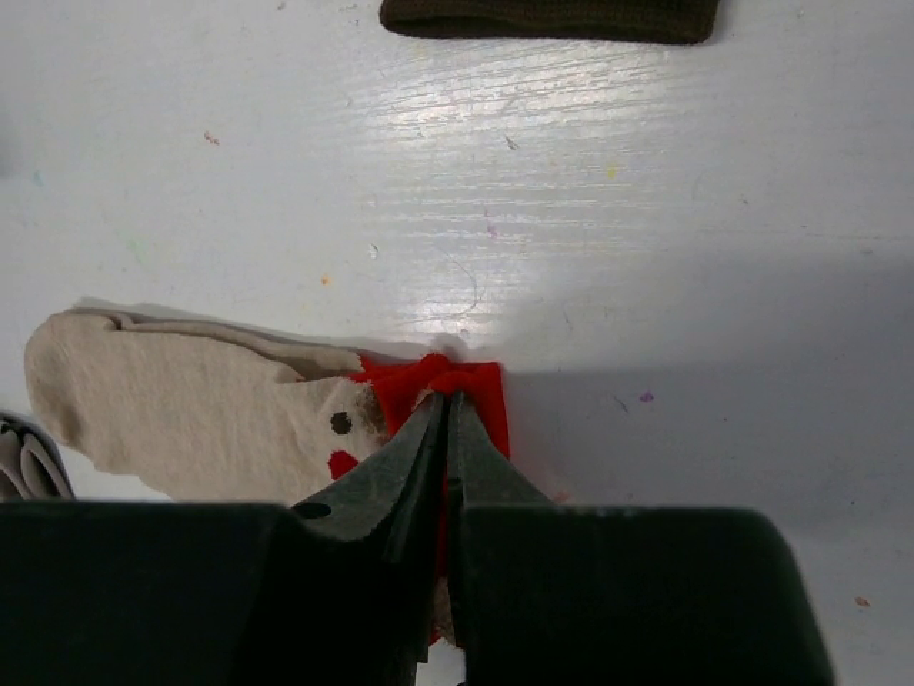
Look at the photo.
Prompt: Relative to the gripper, how far over to the left or right is the beige sock? Roughly is fine.
Response: Left by 9 centimetres

Prompt: What distance along the pointing axis separates the jaws from the dark brown knit cuff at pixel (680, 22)? Roughly is fine.
Response: 3 centimetres

Prompt: Which side of the fingers is the dark brown knit cuff on, and how far over? Roughly is fine.
Response: Right by 4 centimetres

